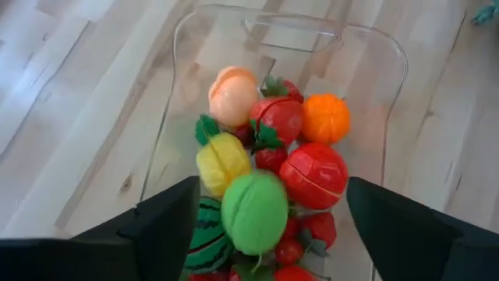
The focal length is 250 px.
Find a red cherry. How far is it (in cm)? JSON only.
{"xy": [270, 157], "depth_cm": 22.6}
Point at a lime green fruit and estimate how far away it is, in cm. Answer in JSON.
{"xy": [255, 199], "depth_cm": 18.5}
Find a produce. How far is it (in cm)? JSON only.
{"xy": [314, 172], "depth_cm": 20.6}
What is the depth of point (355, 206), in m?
0.100
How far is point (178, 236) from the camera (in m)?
0.082
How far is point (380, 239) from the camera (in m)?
0.084
